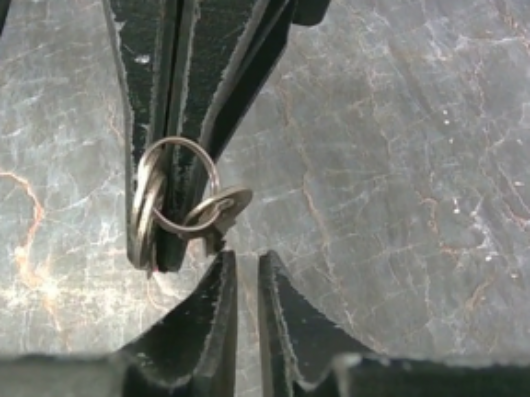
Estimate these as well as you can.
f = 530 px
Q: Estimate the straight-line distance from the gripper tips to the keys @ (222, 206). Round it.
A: 4 cm
